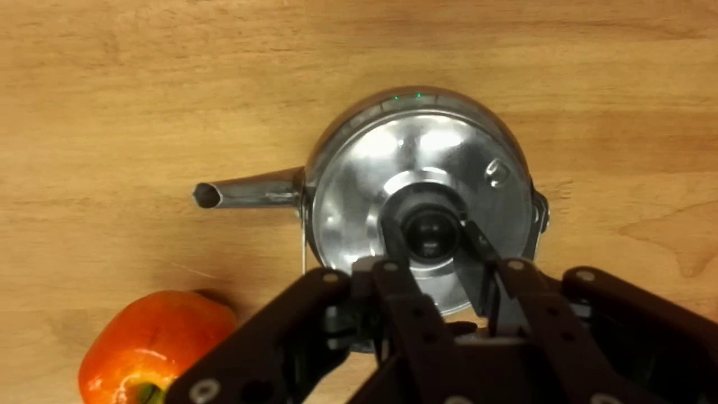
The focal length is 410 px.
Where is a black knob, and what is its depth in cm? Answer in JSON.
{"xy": [429, 229], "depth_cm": 16.0}
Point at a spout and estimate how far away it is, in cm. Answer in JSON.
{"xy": [270, 189], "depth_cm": 18.7}
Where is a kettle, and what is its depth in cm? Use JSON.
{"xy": [417, 150], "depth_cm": 16.7}
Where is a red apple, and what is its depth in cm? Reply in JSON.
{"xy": [168, 329], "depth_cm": 20.7}
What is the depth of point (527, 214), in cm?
17.7
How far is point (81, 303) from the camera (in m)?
0.279
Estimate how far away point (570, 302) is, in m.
0.113
